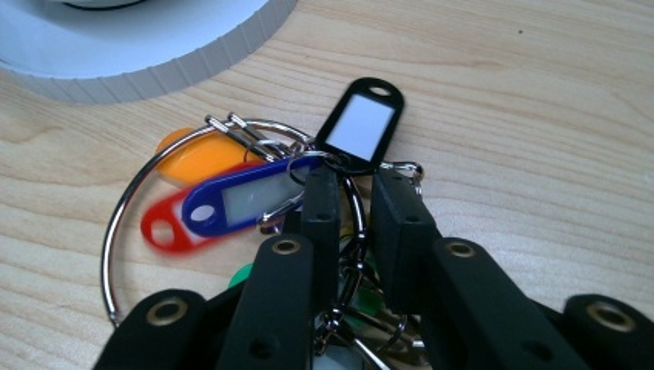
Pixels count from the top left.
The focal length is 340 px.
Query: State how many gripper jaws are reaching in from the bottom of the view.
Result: Two
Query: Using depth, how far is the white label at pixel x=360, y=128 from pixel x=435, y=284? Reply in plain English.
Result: Close to 6.8 cm.
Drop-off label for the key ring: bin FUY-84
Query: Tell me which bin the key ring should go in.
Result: The key ring should go in bin FUY-84.
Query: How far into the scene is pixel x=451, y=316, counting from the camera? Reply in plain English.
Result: I'd say 6.0 cm.
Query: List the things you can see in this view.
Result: There is a large metal ring with several coloured key tags and metal clips, a round white ridged object, a pale wooden surface and the gripper's jaws.
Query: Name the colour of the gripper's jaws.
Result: Black
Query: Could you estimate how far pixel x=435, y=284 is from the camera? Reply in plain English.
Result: About 6.6 cm.
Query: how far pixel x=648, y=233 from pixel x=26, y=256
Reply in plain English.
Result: About 21.0 cm apart.
